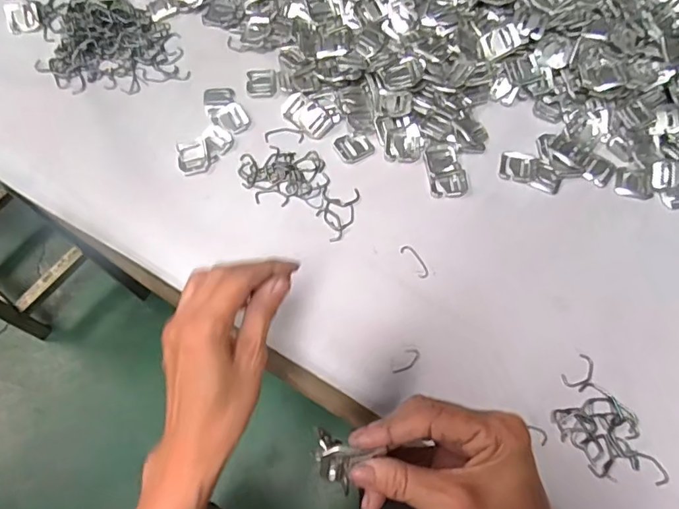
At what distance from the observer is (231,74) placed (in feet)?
1.750

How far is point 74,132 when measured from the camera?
50.5 centimetres

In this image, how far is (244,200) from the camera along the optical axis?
1.571ft

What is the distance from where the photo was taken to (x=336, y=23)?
1.784ft

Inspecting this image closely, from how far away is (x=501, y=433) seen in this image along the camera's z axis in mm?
252

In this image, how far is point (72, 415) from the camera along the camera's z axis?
1191 millimetres

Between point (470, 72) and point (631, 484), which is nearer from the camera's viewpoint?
point (631, 484)

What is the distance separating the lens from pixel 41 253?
4.350 feet

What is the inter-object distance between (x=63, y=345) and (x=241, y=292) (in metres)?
1.116

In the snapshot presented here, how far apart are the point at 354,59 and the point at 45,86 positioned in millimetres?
325

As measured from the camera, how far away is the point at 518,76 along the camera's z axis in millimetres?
513

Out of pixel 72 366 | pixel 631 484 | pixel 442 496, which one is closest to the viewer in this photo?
pixel 442 496

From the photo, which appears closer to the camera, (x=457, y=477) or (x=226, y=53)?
(x=457, y=477)

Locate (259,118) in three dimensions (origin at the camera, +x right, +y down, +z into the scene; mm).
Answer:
(-81, -138, 510)

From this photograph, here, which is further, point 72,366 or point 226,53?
point 72,366

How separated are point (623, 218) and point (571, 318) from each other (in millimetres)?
116

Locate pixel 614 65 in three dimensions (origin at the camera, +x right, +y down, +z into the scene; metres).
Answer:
(0.269, -0.185, 0.493)

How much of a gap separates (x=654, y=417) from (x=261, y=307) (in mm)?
324

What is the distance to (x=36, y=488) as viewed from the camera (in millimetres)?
1127

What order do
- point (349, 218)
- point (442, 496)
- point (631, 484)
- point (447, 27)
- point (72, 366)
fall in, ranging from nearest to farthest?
point (442, 496) < point (631, 484) < point (349, 218) < point (447, 27) < point (72, 366)

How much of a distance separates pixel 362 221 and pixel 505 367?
177 millimetres

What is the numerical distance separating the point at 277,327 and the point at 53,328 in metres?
1.034

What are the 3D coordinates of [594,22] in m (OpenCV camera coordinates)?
(0.256, -0.234, 0.507)
